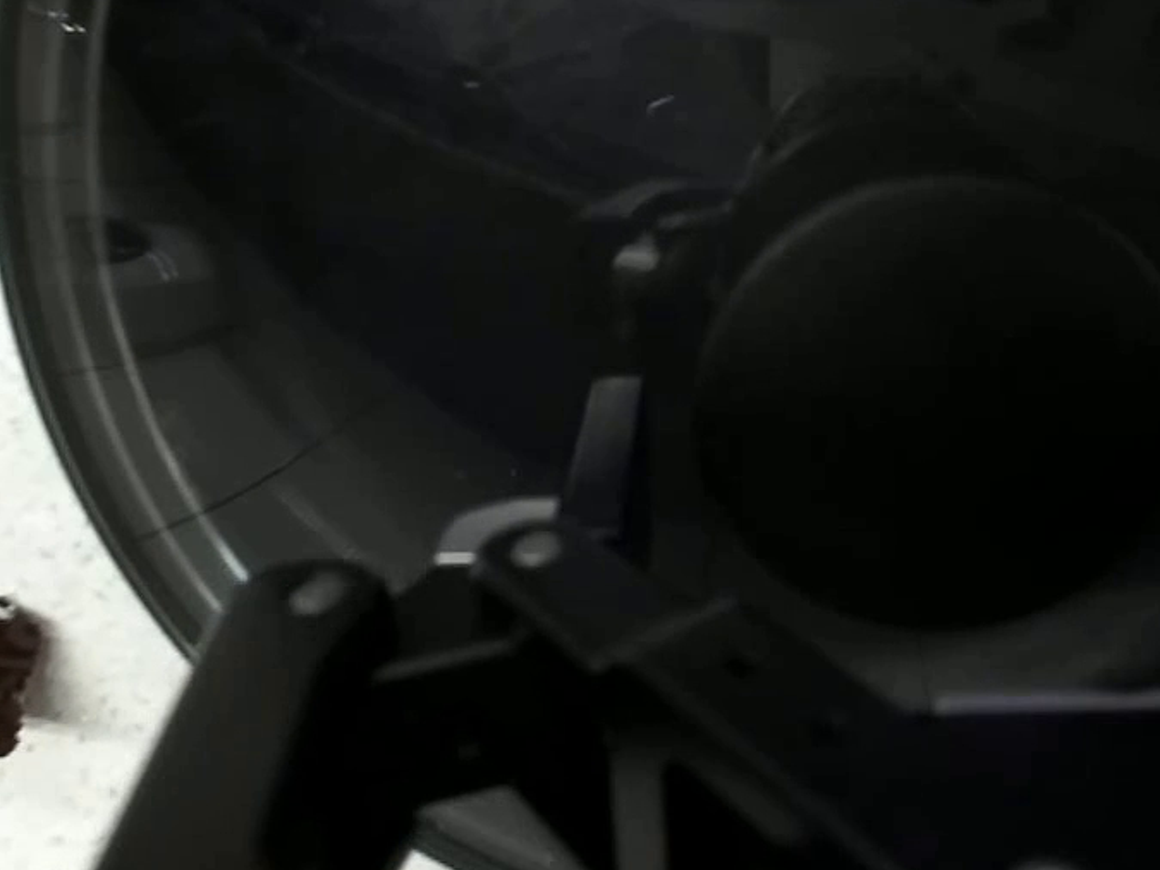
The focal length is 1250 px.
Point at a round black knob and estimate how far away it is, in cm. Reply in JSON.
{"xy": [944, 401], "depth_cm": 14.4}
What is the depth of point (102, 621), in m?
0.295
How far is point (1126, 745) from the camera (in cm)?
8.8
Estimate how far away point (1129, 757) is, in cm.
8.7
